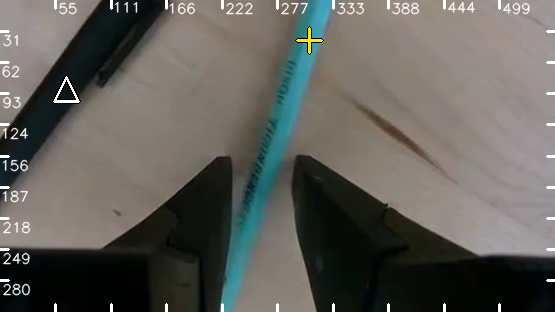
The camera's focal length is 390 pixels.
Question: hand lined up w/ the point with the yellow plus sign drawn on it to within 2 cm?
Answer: no

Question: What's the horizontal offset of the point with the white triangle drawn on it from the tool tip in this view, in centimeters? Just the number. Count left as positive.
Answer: 5.5

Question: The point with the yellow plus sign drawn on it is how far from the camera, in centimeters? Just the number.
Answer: 10.5

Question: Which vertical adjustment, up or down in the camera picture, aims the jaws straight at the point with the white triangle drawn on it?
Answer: up

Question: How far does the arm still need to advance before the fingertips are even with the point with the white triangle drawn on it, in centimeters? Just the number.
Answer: 0.8

